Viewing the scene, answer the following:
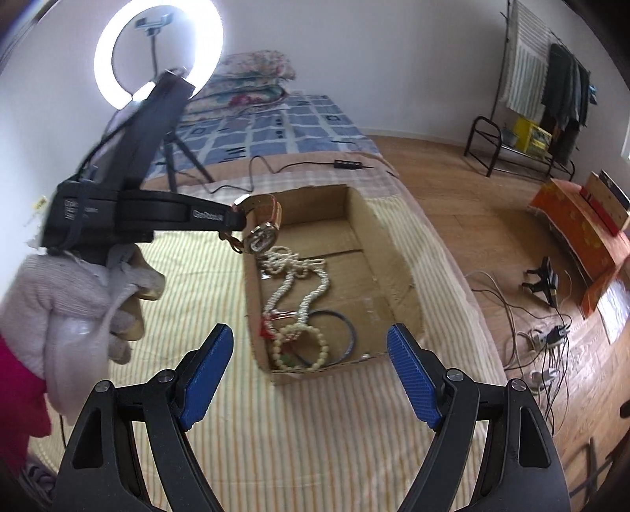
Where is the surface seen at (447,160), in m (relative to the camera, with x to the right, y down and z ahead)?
(0.955, -0.705, 1.379)

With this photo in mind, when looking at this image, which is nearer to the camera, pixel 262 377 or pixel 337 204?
pixel 262 377

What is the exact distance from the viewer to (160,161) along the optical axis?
25.72 inches

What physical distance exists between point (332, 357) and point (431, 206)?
3.265 feet

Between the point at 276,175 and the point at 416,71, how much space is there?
154.8 centimetres

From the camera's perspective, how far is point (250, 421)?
20.6 cm

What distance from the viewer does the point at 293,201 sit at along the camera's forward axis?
1.203 ft

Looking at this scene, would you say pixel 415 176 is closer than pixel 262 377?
No

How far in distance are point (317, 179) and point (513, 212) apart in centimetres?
128.0

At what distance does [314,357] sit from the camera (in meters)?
0.248

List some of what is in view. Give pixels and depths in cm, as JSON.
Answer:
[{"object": "pearls", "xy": [293, 282], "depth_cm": 31.8}, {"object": "cardboard box", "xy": [398, 276], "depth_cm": 27.3}]

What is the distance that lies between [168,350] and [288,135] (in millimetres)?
734

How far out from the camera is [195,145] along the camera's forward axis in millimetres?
722

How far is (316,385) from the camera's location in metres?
0.233

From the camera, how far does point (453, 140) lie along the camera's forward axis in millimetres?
1591

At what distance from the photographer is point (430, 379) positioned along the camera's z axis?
71 mm

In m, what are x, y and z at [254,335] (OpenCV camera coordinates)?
(-0.053, 0.070, 0.218)

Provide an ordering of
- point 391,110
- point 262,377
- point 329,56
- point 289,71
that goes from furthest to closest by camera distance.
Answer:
point 391,110 → point 329,56 → point 289,71 → point 262,377
